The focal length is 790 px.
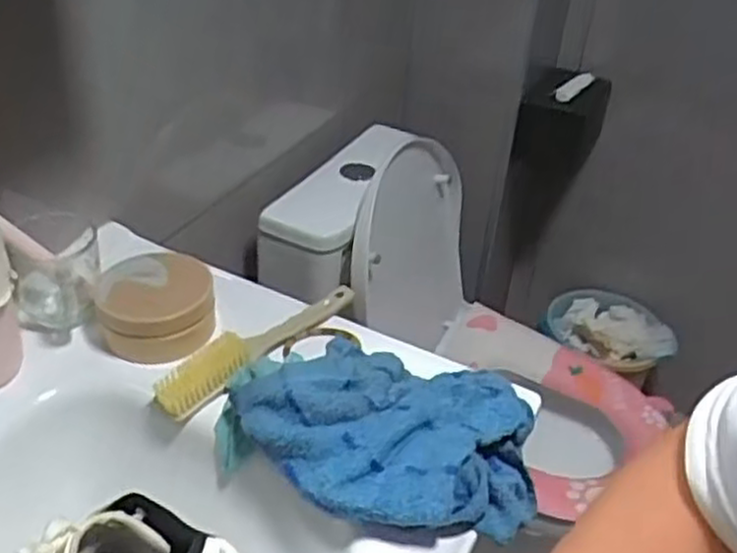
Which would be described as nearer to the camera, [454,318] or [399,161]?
[399,161]

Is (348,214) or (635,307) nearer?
(348,214)

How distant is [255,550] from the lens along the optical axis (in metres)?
0.653

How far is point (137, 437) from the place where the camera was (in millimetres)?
667

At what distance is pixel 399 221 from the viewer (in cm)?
133.1

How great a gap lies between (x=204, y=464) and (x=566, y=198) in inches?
39.49

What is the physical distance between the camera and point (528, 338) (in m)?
1.416

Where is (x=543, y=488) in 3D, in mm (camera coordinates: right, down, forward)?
(251, 303, 1124)

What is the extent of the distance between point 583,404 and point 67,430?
2.925 feet

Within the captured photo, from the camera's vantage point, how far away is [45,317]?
2.438 ft

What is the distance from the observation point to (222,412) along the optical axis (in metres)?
0.671

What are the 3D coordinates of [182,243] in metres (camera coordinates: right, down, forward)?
(-0.249, -0.044, 1.060)

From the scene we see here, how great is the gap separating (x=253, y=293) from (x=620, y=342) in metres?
1.050

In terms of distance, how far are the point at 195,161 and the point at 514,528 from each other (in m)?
1.063

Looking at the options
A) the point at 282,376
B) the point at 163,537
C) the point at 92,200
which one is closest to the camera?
the point at 163,537

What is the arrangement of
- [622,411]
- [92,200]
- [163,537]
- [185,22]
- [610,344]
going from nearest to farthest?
[163,537]
[92,200]
[185,22]
[622,411]
[610,344]

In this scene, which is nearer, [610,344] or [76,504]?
[76,504]

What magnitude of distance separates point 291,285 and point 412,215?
276mm

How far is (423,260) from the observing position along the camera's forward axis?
4.807ft

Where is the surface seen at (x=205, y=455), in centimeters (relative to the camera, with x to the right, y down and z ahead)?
(-13.9, 15.2, 67.2)

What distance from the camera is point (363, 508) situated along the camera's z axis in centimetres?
57.4

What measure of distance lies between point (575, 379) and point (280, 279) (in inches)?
20.76

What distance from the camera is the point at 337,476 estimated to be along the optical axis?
58.5 centimetres
